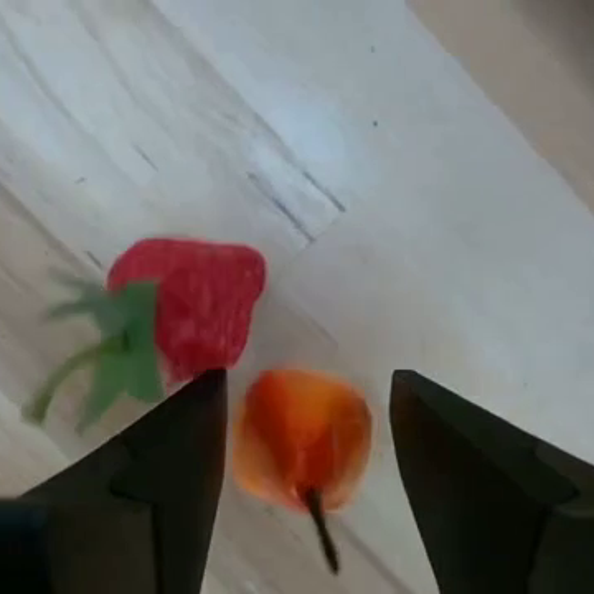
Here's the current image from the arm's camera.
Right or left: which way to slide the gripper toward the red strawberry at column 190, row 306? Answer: left
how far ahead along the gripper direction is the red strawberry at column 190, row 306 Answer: roughly 10 mm
